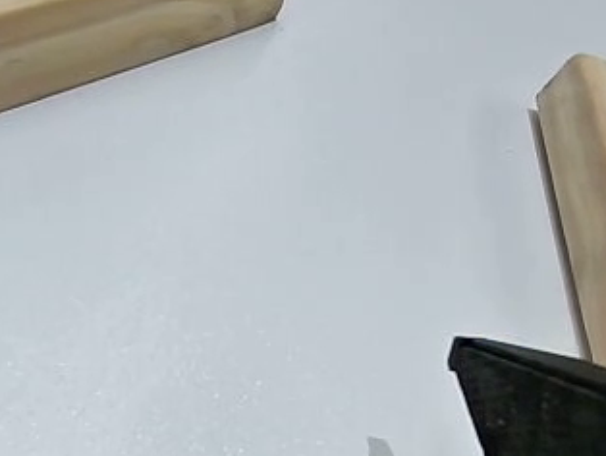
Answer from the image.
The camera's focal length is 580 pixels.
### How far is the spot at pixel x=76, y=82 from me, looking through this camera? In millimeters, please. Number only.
171

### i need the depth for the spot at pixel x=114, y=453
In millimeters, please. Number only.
106

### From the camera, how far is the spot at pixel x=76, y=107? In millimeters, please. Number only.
165

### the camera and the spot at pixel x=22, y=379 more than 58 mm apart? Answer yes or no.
yes

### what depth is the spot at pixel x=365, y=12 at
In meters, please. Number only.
0.231

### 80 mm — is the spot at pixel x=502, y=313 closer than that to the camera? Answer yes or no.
no

